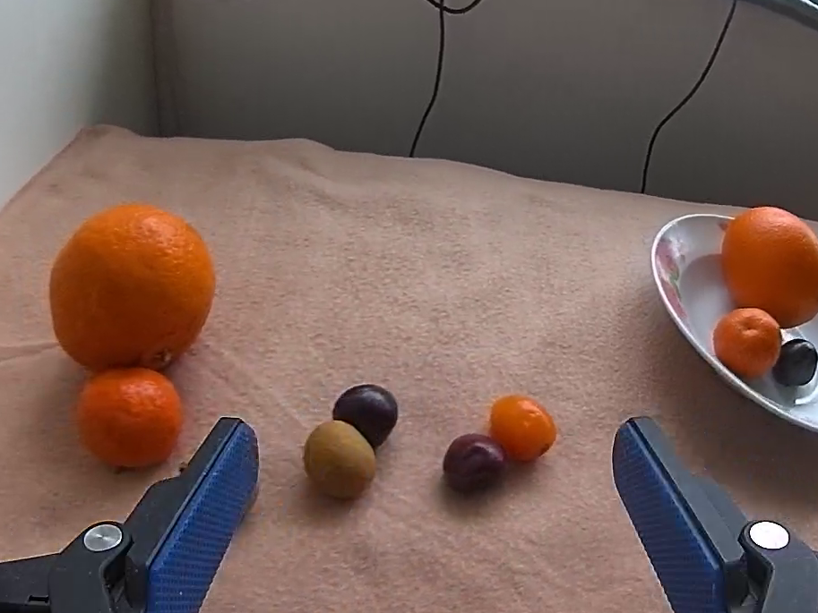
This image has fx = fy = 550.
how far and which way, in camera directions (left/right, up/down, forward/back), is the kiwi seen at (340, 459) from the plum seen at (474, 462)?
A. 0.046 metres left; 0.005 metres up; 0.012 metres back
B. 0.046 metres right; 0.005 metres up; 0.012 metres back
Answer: A
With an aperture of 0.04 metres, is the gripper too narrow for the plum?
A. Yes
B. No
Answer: B
